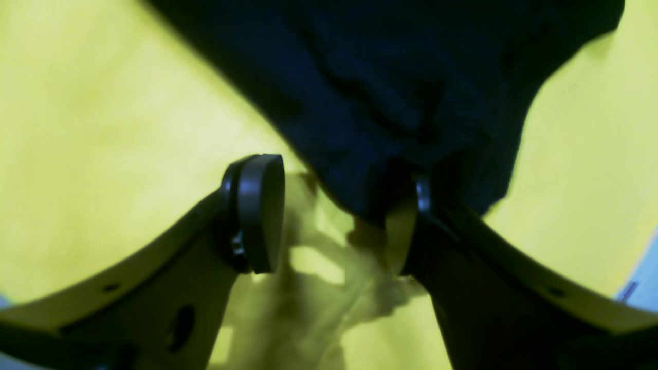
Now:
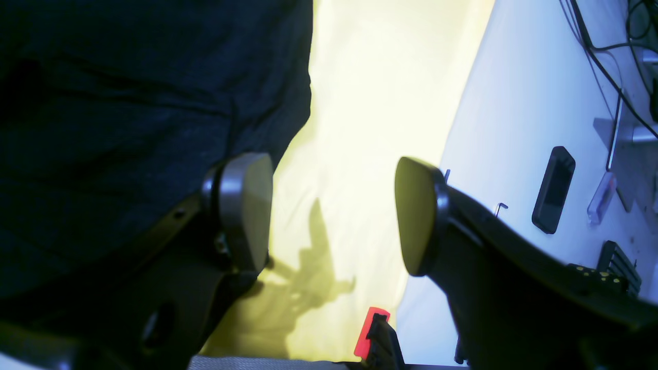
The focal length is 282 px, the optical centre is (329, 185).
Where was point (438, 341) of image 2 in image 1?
out of view
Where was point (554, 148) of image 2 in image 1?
out of view
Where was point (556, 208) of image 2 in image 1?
out of view
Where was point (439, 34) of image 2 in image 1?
out of view
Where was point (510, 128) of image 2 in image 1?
out of view
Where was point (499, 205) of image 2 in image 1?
out of view
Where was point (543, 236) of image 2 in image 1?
out of view
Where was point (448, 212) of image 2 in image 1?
on the gripper
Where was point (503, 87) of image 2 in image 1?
out of view
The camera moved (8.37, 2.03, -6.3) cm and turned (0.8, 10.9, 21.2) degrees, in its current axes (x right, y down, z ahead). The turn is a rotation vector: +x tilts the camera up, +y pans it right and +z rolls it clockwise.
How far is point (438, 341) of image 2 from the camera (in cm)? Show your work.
In image 1: out of view, so can't triangulate
Estimated depth ≈ 33.9 cm
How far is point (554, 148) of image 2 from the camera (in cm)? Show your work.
In image 1: out of view, so can't triangulate
Estimated depth ≈ 44.8 cm
